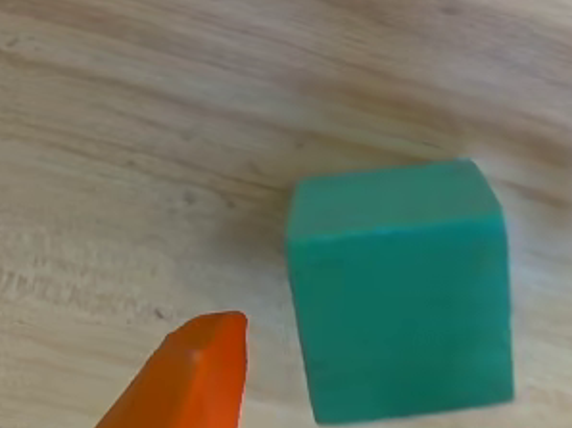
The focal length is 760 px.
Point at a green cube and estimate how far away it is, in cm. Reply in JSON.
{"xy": [400, 290], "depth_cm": 13.9}
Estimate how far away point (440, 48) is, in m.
0.160
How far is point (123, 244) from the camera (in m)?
0.174
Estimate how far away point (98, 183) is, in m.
0.168
